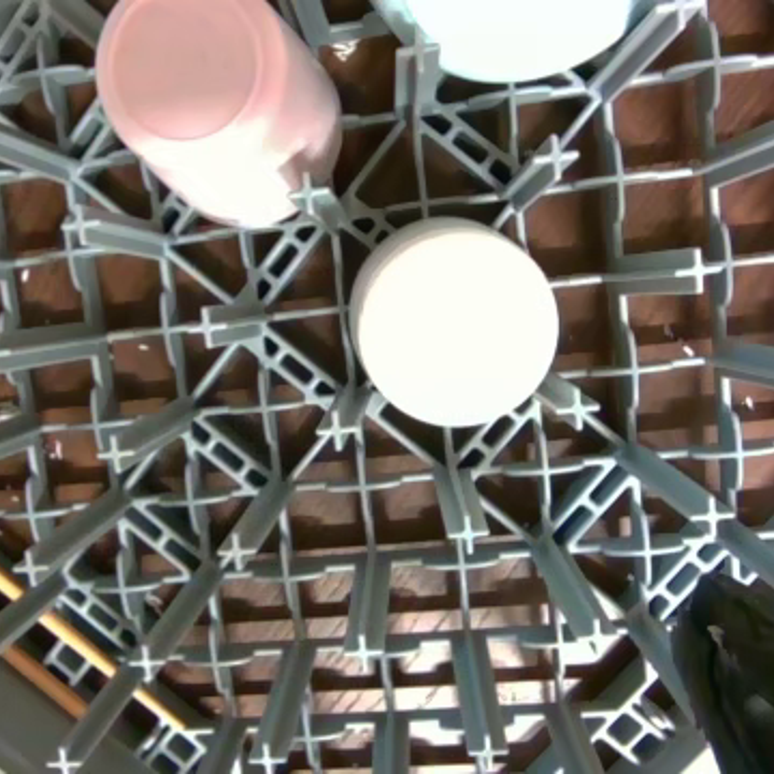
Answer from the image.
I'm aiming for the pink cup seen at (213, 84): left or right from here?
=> Left.
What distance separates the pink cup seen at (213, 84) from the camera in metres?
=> 0.193 m.
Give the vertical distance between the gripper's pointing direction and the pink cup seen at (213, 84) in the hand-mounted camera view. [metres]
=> Up 0.066 m.
